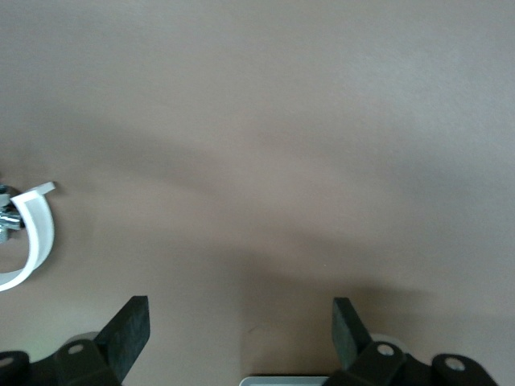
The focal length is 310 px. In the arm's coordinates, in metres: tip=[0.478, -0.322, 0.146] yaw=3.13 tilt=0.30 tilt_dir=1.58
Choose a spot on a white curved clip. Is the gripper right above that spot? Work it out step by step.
White curved clip: at (36, 233)
Spot straight below the gripper: (247, 200)
Offset right in the picture ~ -0.202 m
Offset up in the picture ~ -0.019 m
Picture right, in the arm's axes = (cos(yaw), sin(yaw)) = (cos(3.13), sin(3.13)) = (-1.000, 0.012)
Picture up, in the arm's axes = (-sin(yaw), cos(yaw)) = (-0.012, -1.000)
Move = offset right * picture right + offset up * picture up = -0.202 * (-1.000, 0.012) + (-0.019) * (-0.012, -1.000) = (0.202, 0.017) m
Goal = tip + move = (0.478, -0.322) + (0.202, 0.017) = (0.680, -0.305) m
Distance to move = sqrt(0.202**2 + 0.017**2) = 0.203 m
Lined up (within 0.02 m)? 0.203 >= 0.02, so no
